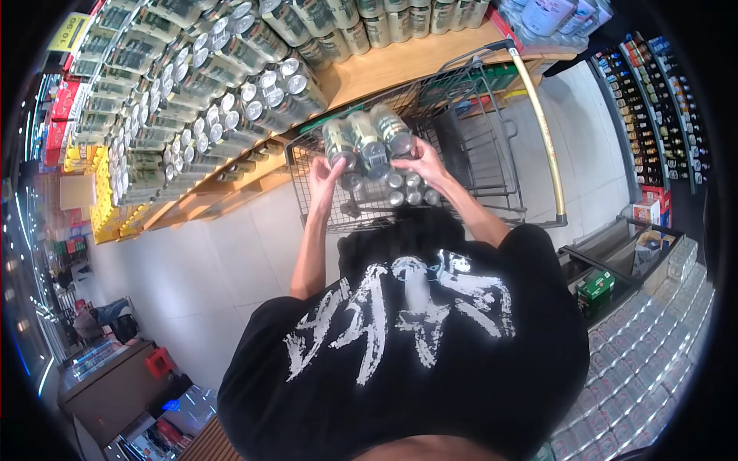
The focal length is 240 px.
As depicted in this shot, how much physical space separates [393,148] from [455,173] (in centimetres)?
36.8

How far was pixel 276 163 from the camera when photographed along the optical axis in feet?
3.452

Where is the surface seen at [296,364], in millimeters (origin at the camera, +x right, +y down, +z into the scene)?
(-75, 157, 234)

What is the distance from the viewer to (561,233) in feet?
3.867

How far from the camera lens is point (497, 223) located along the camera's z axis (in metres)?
0.407

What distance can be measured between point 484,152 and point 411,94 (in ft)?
1.002

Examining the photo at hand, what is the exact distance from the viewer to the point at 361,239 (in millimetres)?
637

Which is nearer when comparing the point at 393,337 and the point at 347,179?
the point at 393,337

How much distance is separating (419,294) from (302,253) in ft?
0.848

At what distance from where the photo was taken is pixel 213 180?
2.951 feet

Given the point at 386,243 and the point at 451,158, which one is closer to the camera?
the point at 386,243

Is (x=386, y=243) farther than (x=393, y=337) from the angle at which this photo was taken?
Yes

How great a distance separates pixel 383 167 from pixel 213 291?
6.202 ft

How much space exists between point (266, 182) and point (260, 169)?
1.220 feet

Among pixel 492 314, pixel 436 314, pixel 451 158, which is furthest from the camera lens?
pixel 451 158

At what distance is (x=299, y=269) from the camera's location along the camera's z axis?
1.519 ft

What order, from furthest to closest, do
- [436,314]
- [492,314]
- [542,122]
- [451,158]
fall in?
[451,158]
[542,122]
[436,314]
[492,314]

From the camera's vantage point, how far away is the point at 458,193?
1.502 feet

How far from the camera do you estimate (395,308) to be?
0.975 feet

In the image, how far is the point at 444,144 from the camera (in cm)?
76.4

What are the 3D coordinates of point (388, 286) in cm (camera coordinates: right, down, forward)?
(3.9, 8.4, 33.6)

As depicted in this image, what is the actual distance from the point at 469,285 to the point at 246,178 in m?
1.097

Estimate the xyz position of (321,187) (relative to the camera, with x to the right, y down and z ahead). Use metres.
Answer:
(-0.082, -0.086, 0.478)
